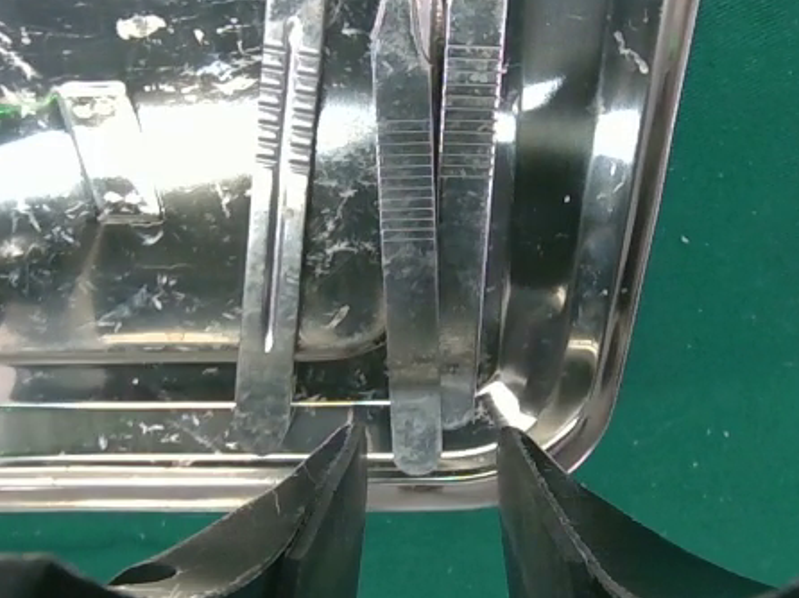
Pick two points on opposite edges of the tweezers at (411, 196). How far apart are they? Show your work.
True size: about 1.0 cm
Edge pixels: (378, 196), (436, 196)
Apparent size = 436 - 378 = 58 px
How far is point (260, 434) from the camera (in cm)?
16.3
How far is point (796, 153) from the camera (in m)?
0.125
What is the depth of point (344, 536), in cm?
11.3
